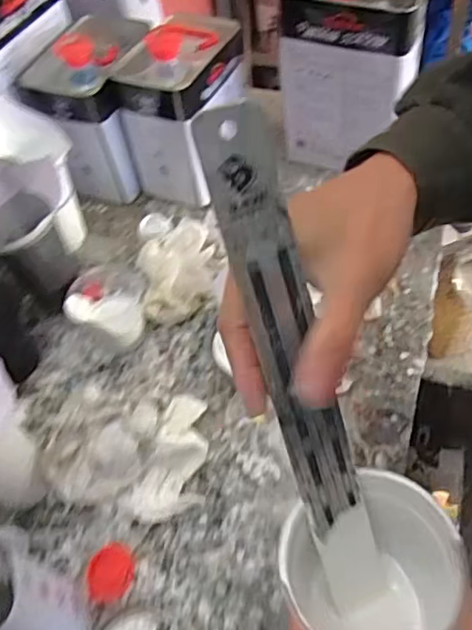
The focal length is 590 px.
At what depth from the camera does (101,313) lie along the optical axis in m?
0.650

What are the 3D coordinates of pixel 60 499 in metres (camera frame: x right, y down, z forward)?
(-0.162, 0.168, 0.603)

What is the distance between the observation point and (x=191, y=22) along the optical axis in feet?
2.390

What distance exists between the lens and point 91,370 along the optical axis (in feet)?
2.228

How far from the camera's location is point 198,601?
0.538 meters

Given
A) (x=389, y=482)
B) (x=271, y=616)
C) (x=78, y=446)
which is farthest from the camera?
(x=78, y=446)

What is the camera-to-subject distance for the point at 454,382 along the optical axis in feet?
2.277

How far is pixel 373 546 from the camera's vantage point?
1.180 feet

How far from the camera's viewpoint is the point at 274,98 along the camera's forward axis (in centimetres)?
91.6

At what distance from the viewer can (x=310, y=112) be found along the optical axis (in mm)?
739

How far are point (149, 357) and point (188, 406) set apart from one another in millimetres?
97

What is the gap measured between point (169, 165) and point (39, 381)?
11.90 inches

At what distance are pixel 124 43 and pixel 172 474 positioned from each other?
52.2cm

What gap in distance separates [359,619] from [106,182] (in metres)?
0.614

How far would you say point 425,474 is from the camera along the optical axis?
0.779 metres

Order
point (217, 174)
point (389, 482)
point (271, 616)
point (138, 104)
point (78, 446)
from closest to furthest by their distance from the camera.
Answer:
point (217, 174)
point (389, 482)
point (271, 616)
point (78, 446)
point (138, 104)

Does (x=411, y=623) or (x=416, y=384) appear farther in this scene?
(x=416, y=384)

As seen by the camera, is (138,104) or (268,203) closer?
(268,203)

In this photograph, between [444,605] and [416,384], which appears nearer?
[444,605]

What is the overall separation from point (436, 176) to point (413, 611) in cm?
23.7

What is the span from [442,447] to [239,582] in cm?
36.7

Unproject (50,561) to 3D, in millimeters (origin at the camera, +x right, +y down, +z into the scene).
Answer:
(-161, 214, 579)

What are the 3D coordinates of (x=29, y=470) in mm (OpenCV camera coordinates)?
(-182, 134, 574)
